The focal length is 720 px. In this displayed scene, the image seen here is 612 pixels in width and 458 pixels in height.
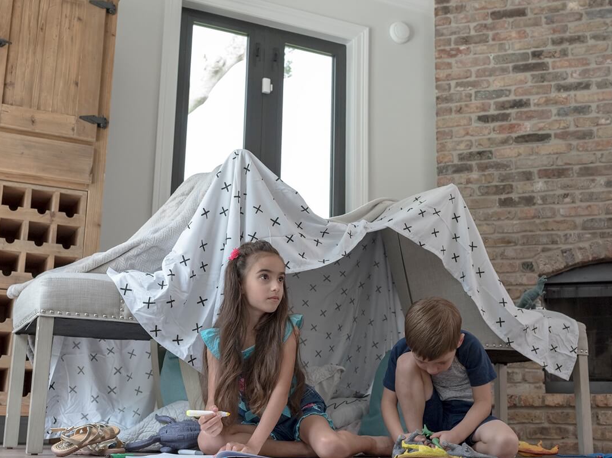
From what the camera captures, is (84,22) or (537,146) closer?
(84,22)

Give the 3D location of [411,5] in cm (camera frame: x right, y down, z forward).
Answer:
(69, -147, 474)

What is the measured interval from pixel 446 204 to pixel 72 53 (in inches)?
68.6

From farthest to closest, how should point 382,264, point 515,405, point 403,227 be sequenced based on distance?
point 515,405
point 382,264
point 403,227

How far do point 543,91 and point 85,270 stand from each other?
9.99ft

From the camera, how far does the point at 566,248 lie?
160 inches

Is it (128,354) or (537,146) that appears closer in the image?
(128,354)

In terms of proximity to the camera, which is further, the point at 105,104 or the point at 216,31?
the point at 216,31

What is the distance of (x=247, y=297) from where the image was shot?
2.13 metres

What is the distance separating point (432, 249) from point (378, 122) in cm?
211

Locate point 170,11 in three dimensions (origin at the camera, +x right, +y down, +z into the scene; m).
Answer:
(-0.75, -1.21, 4.01)

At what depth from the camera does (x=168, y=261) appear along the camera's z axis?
222cm

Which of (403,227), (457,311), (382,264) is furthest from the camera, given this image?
(382,264)

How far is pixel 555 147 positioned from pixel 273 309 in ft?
8.96

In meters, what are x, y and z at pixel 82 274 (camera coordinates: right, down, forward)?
(-0.68, 0.14, 2.18)

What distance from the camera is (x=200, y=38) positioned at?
13.9 ft

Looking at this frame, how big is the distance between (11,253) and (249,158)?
1.17 metres

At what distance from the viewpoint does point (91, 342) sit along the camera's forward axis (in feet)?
8.67

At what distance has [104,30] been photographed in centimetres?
326

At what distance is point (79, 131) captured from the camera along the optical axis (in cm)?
306

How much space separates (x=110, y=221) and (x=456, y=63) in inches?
90.9

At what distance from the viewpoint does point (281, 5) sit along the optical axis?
4.35 m

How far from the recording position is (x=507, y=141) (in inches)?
170
